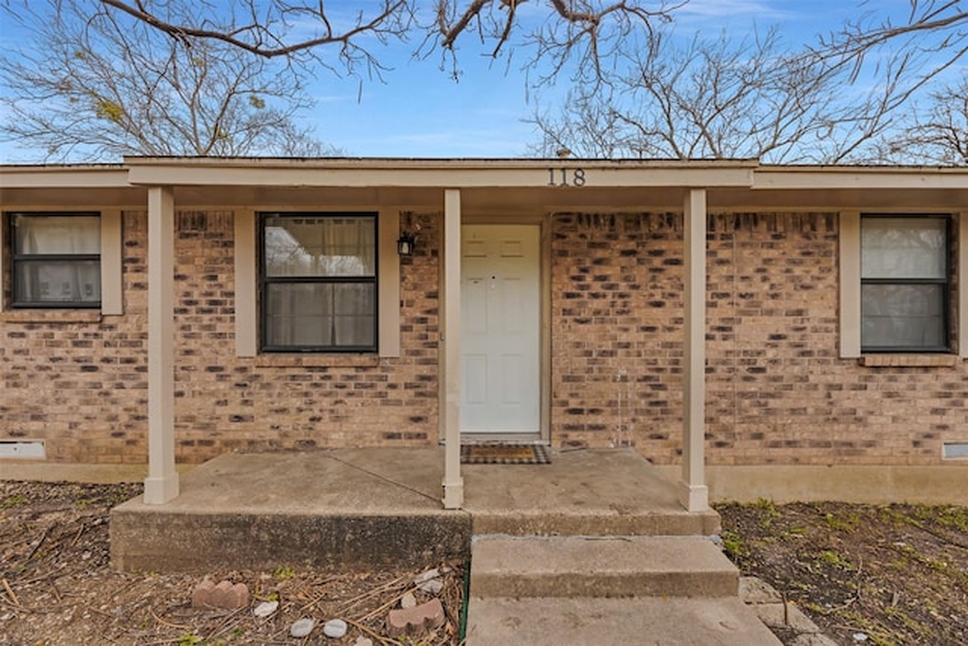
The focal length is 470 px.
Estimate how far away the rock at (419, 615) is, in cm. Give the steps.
Edges: (387, 627), (444, 612)
Physical size: about 30.6 cm
Size in the image = sqrt((444 - 387)^2 + (627 - 612)^2) = 59 px
Distance = focal length * physical size / size in the image = 470 * 30.6 / 59 = 243.8 cm
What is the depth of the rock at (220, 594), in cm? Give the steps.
Edges: (191, 593), (249, 598)
Physical size: about 32.4 cm
Size in the image = sqrt((249 - 191)^2 + (598 - 593)^2) = 58 px
Distance = focal length * physical size / size in the image = 470 * 32.4 / 58 = 262.6 cm
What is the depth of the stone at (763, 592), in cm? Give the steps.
Edges: (738, 594), (780, 594)
Physical size: about 25.1 cm
Size in the image = 780 - 738 = 42 px
Distance = focal length * physical size / size in the image = 470 * 25.1 / 42 = 280.9 cm
